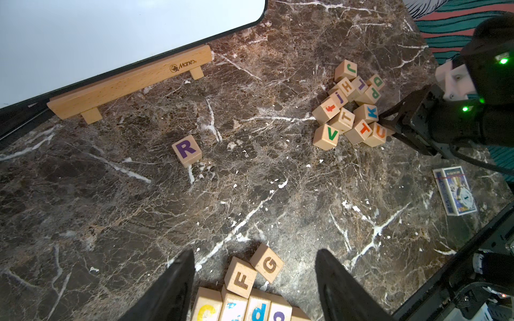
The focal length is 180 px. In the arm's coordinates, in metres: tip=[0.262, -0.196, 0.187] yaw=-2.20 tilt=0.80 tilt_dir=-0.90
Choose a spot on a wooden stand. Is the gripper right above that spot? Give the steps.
Wooden stand: pixel (81, 102)
Spot straight below the gripper: (220, 229)
Offset right in the image ≈ -0.164 m
Offset up in the image ≈ 0.133 m
Image right, in the arm's axes = (cos(yaw), sin(yaw)) = (cos(-2.20), sin(-2.20)) = (-0.589, -0.808)
Image up, in the arm's axes = (-sin(yaw), cos(yaw)) = (0.808, -0.589)
Move = offset right * image right + offset up * image up = -0.164 * (-0.589, -0.808) + 0.133 * (0.808, -0.589) = (0.204, 0.054) m
New position = tip + move = (0.262, -0.196) + (0.204, 0.054) = (0.466, -0.142) m
Distance to move = sqrt(0.204^2 + 0.054^2) = 0.211 m
Lined up (within 0.02 m)? 0.211 >= 0.02, so no
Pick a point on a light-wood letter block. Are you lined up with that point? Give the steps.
Light-wood letter block: pixel (241, 274)
Spot straight below the gripper: (220, 229)
Offset right in the image ≈ 0.026 m
Offset up in the image ≈ -0.047 m
Image right, in the arm's axes = (cos(yaw), sin(yaw)) = (cos(-2.20), sin(-2.20)) = (-0.589, -0.808)
Image up, in the arm's axes = (-sin(yaw), cos(yaw)) = (0.808, -0.589)
Move = offset right * image right + offset up * image up = 0.026 * (-0.589, -0.808) + (-0.047) * (0.808, -0.589) = (-0.053, 0.007) m
New position = tip + move = (0.262, -0.196) + (-0.053, 0.007) = (0.209, -0.189) m
Distance to move = sqrt((-0.053)^2 + 0.007^2) = 0.053 m
Lined up (within 0.02 m)? 0.053 >= 0.02, so no
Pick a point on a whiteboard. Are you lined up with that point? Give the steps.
Whiteboard: pixel (67, 40)
Spot straight below the gripper: (220, 229)
Offset right in the image ≈ -0.168 m
Offset up in the image ≈ 0.177 m
Image right, in the arm's axes = (cos(yaw), sin(yaw)) = (cos(-2.20), sin(-2.20)) = (-0.589, -0.808)
Image up, in the arm's axes = (-sin(yaw), cos(yaw)) = (0.808, -0.589)
Move = offset right * image right + offset up * image up = -0.168 * (-0.589, -0.808) + 0.177 * (0.808, -0.589) = (0.242, 0.031) m
New position = tip + move = (0.262, -0.196) + (0.242, 0.031) = (0.504, -0.165) m
Distance to move = sqrt(0.242^2 + 0.031^2) = 0.244 m
Lined up (within 0.02 m)? 0.244 >= 0.02, so no
